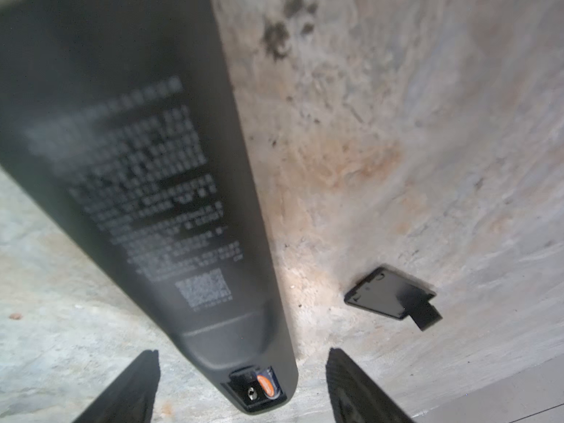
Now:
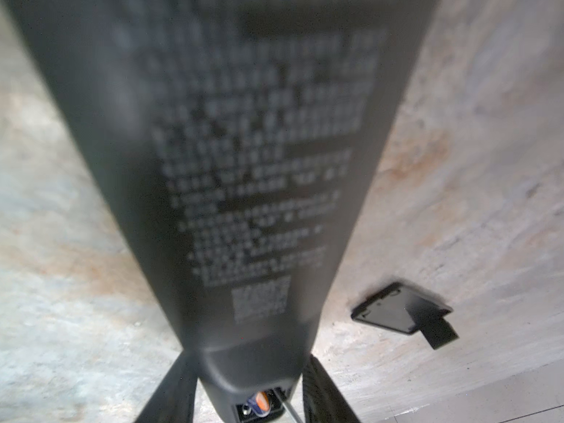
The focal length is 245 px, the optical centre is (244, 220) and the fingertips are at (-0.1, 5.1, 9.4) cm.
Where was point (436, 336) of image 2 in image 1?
[423, 319]
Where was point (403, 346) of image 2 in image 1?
[398, 334]
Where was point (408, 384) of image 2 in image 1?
[412, 380]
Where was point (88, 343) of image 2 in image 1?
[122, 326]
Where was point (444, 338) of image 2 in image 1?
[430, 320]
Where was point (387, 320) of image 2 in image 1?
[378, 305]
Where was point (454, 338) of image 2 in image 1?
[439, 319]
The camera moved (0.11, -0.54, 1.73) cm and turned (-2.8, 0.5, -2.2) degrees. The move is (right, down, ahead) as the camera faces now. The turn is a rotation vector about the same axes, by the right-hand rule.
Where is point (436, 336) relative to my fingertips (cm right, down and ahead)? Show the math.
Match in image 1: (423, 319)
Lens distortion: small
Corrected for the turn = (423, 319) rotated by (2.8, -0.5, 2.2) degrees = (413, 311)
Disparity in y = 311 − 336 = -25 px
Pixels from centre = 311 − 220 = 91 px
Depth = (focal length × move down − pixels from centre × move ahead) ÷ disparity = (245 × (-0.54) − 91 × 1.73) ÷ (-25) = (-132.3 − 157.43) ÷ (-25) = -289.73 ÷ (-25) = 11.6 cm
Right of the camera ≈ 9.2 cm
Down from the camera ≈ 5.1 cm
From the fingertips = (right, down, depth) − fingertips = (9.2, 5.1, 11.6) − (-0.1, 5.1, 9.4) = (9.3, 0.0, 2.2) cm
Would closing now pinch that exact spot? no
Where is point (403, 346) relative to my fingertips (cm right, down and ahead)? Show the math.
Match in image 1: (398, 334)
Lens distortion: small
Corrected for the turn = (398, 334) rotated by (2.8, -0.5, 2.2) degrees = (388, 325)
Disparity in y = 325 − 346 = -21 px
Pixels from centre = 325 − 220 = 105 px
Depth = (focal length × move down − pixels from centre × move ahead) ÷ disparity = (245 × (-0.54) − 105 × 1.73) ÷ (-21) = (-132.3 − 181.65) ÷ (-21) = -313.95 ÷ (-21) = 14.9 cm
Right of the camera ≈ 9.7 cm
Down from the camera ≈ 7.2 cm
From the fingertips = (right, down, depth) − fingertips = (9.7, 7.2, 14.9) − (-0.1, 5.1, 9.4) = (9.8, 2.1, 5.5) cm
Would closing now pinch that exact spot? no
